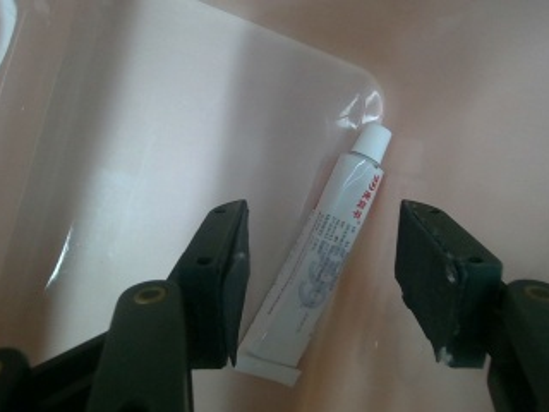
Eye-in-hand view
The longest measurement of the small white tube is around 132 mm.
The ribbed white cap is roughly 13 mm across.
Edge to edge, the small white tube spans 24 mm.
